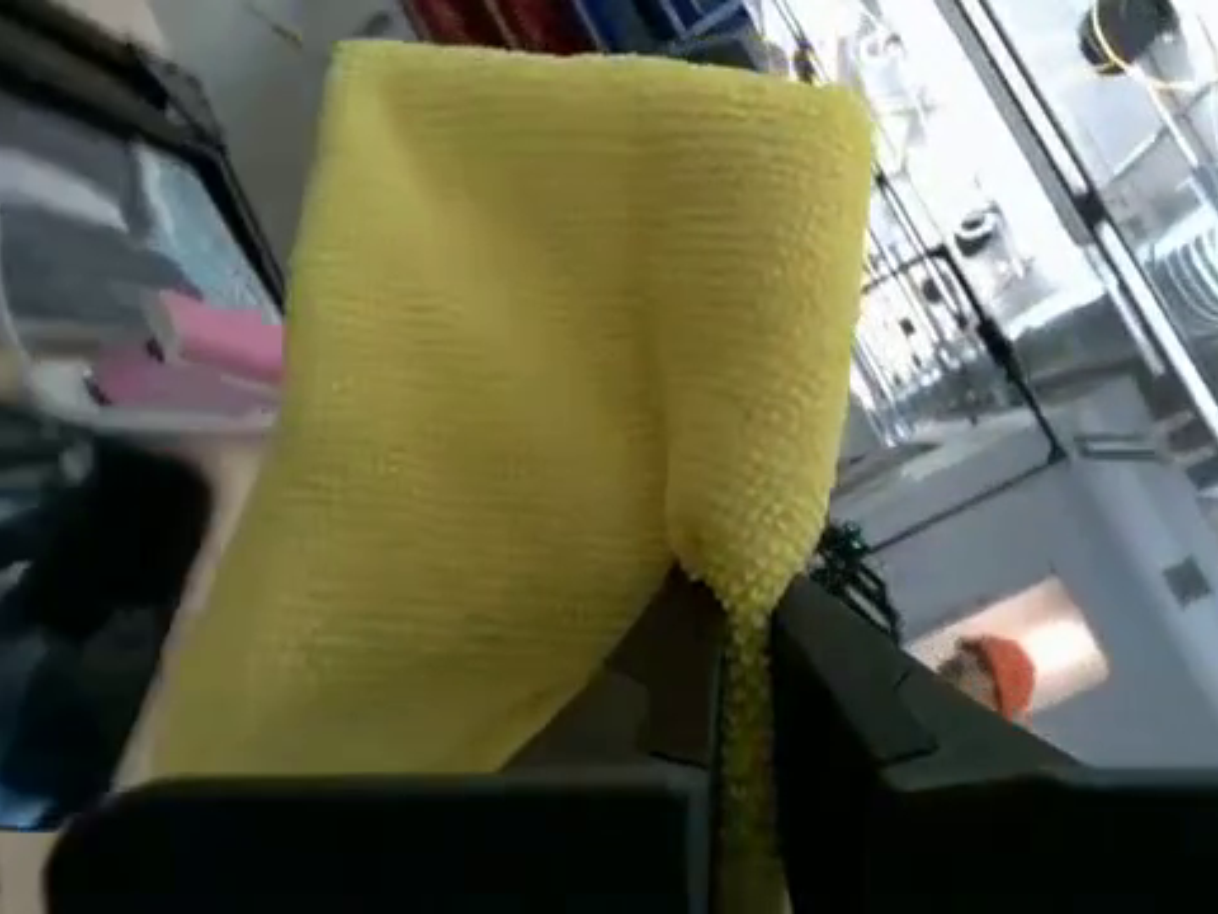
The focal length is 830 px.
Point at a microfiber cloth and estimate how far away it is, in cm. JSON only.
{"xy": [574, 283], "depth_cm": 10.4}
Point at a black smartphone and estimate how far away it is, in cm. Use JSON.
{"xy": [26, 519], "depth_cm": 32.9}
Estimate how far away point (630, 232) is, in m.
0.102
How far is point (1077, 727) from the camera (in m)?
2.585
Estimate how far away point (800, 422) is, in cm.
9.2
